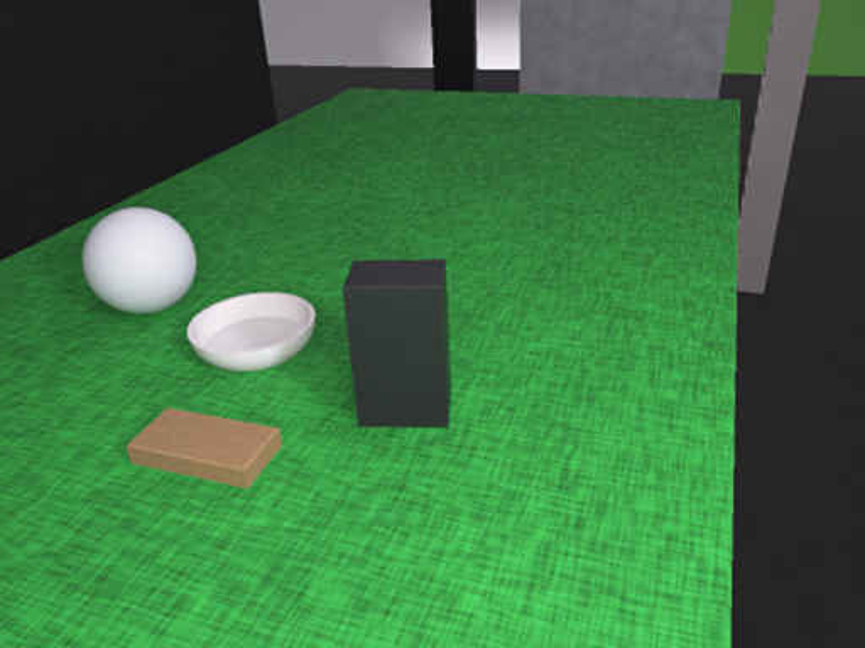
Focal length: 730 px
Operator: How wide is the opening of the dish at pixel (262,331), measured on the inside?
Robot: 2.6 in.
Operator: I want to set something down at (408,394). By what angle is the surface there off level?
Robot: 90°.
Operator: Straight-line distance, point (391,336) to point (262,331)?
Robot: 5.4 in.
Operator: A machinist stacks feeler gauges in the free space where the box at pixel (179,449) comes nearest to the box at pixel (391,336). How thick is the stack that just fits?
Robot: 1.5 in.
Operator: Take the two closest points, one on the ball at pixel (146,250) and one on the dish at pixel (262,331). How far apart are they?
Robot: 1.1 in.
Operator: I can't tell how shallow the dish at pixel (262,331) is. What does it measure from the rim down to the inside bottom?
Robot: 0.5 in.
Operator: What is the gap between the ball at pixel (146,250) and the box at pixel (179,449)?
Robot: 4.2 in.
